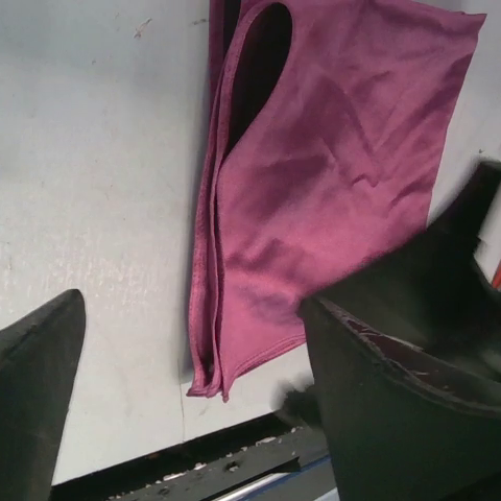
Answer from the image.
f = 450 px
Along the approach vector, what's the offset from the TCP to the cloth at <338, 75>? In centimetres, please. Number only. 17.5
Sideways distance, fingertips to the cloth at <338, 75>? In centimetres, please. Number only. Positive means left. -8.8
